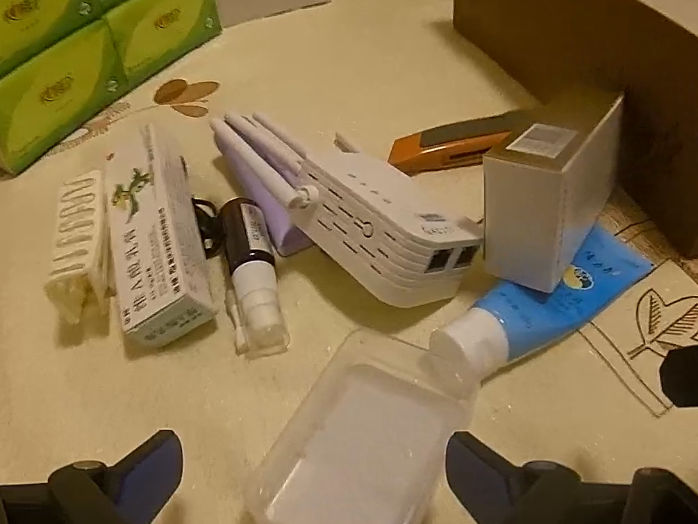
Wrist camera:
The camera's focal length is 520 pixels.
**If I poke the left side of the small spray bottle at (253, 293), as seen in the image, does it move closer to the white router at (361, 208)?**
Yes.

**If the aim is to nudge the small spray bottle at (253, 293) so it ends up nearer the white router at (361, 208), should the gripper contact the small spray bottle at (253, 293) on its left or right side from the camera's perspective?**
Left.

